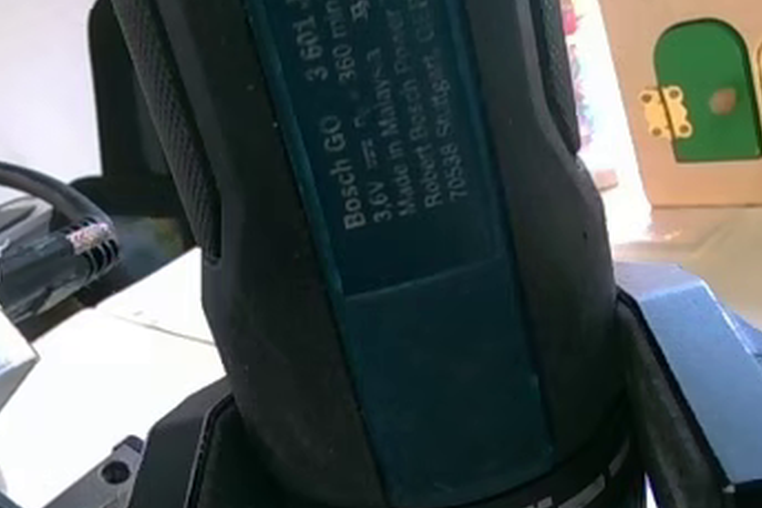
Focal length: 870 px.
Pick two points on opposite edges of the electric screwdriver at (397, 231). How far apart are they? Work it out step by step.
Actual span ≈ 3.2 cm
Edges: (203, 268), (597, 193)
Span in the image = √((597 − 203)² + (268 − 193)²) = 401 px
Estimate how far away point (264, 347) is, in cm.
6.9
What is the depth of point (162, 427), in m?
0.083
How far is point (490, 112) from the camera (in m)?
0.061
